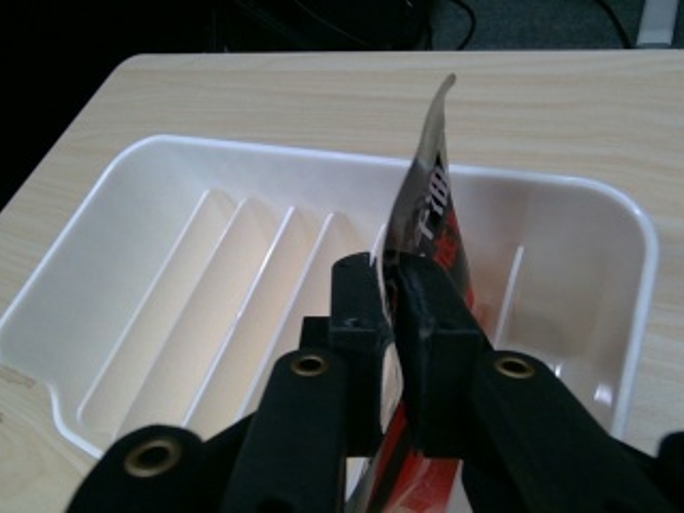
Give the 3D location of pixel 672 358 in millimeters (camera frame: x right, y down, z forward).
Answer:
(137, 42, 193)

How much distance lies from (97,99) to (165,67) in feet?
0.26

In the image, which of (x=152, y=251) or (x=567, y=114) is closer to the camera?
(x=152, y=251)

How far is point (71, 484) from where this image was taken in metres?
0.25

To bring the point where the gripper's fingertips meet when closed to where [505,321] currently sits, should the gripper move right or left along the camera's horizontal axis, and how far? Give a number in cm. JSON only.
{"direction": "right", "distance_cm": 4.8}

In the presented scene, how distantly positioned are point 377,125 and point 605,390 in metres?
0.23

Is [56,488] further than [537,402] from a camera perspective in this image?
Yes

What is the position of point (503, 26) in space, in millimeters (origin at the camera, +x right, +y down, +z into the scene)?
(407, -581, 1172)

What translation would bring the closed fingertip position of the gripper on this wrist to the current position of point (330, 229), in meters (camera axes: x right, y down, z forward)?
(-0.013, -0.018, 0.094)

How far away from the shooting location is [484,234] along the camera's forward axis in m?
0.18

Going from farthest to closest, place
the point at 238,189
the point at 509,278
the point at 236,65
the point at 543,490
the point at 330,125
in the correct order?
the point at 236,65 > the point at 330,125 > the point at 238,189 > the point at 509,278 > the point at 543,490

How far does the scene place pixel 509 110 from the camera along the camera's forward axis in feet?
0.93

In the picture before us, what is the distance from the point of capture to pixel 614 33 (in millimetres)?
1046

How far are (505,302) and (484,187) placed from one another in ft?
0.14

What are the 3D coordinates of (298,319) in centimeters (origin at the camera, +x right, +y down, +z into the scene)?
(-1.8, 2.6, 19.0)

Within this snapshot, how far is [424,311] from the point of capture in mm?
79

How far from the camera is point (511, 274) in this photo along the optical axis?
16.6 centimetres

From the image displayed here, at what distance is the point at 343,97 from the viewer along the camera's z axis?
13.25 inches

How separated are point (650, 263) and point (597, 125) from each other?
0.532 feet

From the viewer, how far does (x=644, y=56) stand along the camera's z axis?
0.889 feet

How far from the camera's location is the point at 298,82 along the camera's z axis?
36.2cm

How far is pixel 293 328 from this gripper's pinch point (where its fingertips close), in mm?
83

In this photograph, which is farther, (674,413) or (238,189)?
(238,189)

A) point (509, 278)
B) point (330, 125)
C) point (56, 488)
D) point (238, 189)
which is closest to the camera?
point (509, 278)

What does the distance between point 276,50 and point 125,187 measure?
109.3 centimetres

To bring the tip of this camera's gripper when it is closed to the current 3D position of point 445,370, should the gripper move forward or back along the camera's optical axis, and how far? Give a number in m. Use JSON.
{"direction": "back", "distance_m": 0.038}
